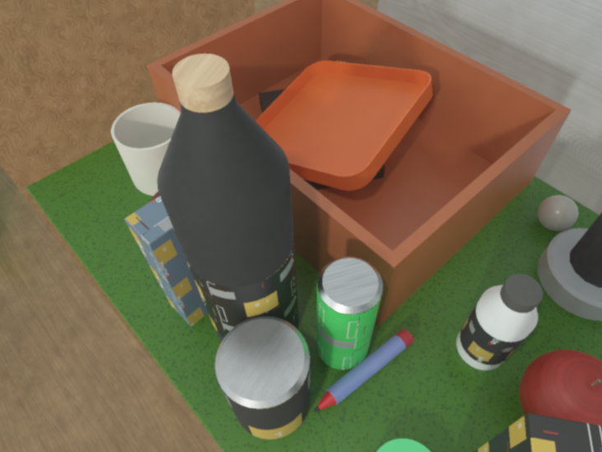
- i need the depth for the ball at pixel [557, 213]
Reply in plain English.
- About 0.529 m from the camera.
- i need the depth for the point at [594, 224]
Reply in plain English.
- About 0.454 m from the camera.
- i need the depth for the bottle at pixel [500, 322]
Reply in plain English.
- About 0.391 m from the camera.
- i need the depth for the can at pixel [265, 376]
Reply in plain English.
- About 0.351 m from the camera.
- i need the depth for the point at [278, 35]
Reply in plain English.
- About 0.677 m from the camera.
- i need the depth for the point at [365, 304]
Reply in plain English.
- About 0.358 m from the camera.
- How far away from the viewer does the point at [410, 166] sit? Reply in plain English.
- That's 0.624 m.
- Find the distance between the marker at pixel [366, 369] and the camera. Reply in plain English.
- Somewhere near 0.446 m.
